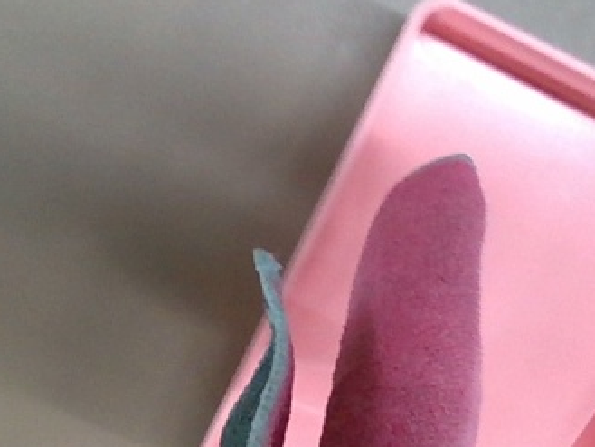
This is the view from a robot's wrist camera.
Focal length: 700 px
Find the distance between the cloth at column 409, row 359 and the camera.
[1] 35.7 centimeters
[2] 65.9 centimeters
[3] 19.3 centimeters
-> 3
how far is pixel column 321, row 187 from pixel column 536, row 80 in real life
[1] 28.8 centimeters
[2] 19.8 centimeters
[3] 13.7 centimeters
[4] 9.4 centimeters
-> 3
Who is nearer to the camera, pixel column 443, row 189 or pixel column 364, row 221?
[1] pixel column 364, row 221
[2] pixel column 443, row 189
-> 2
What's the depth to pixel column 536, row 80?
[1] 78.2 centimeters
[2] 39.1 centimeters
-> 2
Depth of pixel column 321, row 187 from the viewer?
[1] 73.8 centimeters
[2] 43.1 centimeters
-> 2
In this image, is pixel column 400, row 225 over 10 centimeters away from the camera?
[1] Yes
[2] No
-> 1
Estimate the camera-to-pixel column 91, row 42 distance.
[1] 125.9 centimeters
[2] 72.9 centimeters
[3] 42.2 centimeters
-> 3
